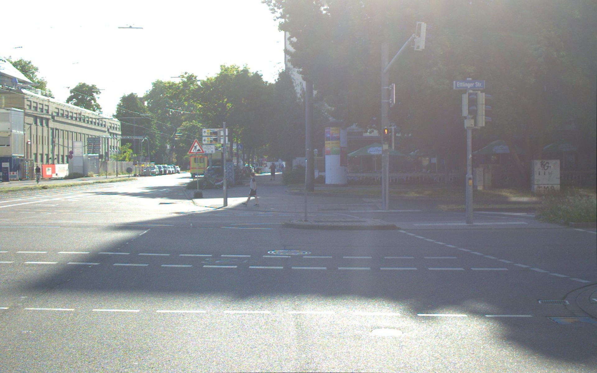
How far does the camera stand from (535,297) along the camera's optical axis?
13.2 meters

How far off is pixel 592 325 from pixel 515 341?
1.57m

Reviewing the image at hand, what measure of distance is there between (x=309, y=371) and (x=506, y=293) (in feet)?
19.7

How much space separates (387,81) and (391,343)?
3601cm

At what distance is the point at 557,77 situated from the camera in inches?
1882

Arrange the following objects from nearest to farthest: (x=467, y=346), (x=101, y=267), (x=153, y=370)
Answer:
(x=153, y=370), (x=467, y=346), (x=101, y=267)

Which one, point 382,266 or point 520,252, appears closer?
point 382,266

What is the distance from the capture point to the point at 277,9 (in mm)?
52913

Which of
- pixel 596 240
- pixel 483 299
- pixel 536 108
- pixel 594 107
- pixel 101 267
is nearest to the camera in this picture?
pixel 483 299

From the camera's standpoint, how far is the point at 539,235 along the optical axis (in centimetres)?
2252

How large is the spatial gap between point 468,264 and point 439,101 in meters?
28.0

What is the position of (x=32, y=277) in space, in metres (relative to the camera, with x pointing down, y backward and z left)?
(1.28, -14.58, 3.62)

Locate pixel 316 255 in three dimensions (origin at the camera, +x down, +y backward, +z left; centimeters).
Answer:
(127, -1866, -35)

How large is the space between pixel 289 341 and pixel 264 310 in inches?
83.8

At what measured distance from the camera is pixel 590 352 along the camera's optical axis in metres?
9.48

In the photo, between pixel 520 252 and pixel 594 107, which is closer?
pixel 520 252

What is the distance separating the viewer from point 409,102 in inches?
1982

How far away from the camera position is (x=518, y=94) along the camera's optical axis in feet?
145

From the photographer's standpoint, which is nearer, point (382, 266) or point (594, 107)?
point (382, 266)

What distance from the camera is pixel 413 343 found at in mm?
9702

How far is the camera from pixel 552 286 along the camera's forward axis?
1445cm

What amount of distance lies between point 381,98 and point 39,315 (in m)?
35.4

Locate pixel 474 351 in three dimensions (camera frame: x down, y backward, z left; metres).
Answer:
(1.46, -9.30, -1.55)
